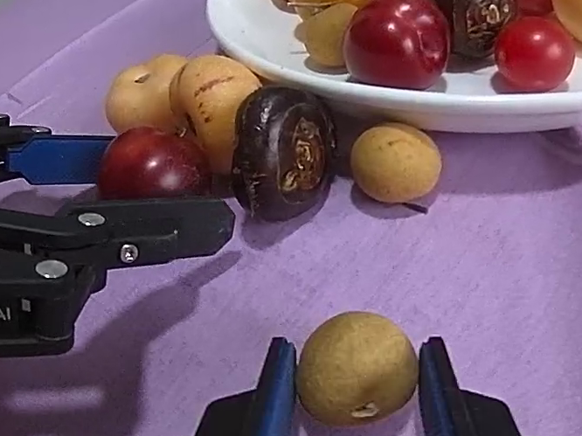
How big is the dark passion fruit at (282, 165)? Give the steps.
Real size ≈ 4.2 cm
Edge pixels: (278, 220), (290, 88)
Apparent size = sqrt((290 - 278)^2 + (220 - 88)^2) = 133 px
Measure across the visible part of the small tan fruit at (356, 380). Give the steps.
Real size ≈ 2.6 cm
Edge pixels: (356, 312), (356, 425)
Apparent size = 425 - 312 = 113 px
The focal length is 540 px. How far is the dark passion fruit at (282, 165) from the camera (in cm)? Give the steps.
Depth = focal length * real size / apparent size = 540 * 4.2 / 133 = 17.1 cm
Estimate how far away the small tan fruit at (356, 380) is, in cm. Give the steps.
Depth = focal length * real size / apparent size = 540 * 2.6 / 113 = 12.4 cm
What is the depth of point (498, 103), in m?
0.155
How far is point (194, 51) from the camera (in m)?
0.283
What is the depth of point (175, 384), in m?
0.147
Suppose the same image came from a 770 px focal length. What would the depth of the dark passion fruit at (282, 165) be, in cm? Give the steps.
Depth = focal length * real size / apparent size = 770 * 4.2 / 133 = 24.3 cm
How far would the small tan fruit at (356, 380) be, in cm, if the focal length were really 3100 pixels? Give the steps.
Depth = focal length * real size / apparent size = 3100 * 2.6 / 113 = 71.3 cm
